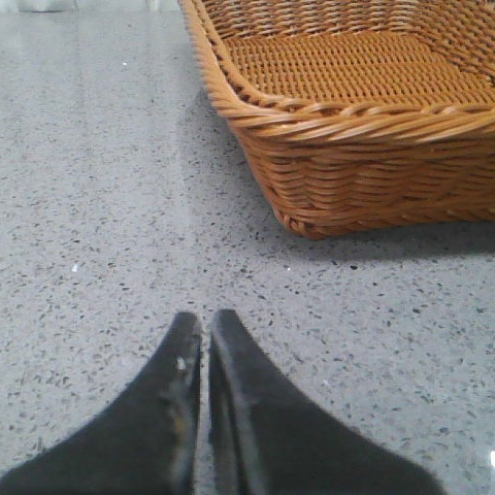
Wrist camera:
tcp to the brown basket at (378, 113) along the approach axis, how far 0.073 m forward.
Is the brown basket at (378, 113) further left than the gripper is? no
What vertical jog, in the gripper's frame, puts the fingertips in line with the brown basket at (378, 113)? 0.048 m up.
